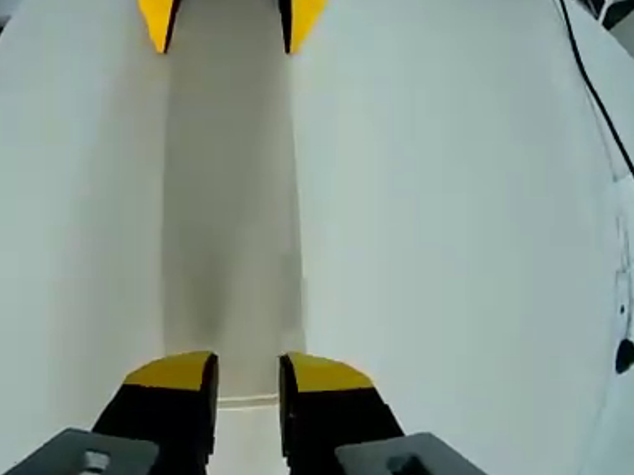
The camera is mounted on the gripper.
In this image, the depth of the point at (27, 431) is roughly 4.6 inches.
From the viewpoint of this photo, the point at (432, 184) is 7.9 inches away.
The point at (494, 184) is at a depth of 8.6 inches.
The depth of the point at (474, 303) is 7.8 inches.
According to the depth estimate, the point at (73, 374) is 5.2 inches from the camera.
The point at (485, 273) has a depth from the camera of 8.0 inches.
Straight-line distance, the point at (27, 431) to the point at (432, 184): 10.6 inches.
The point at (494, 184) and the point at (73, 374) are 10.7 inches apart.
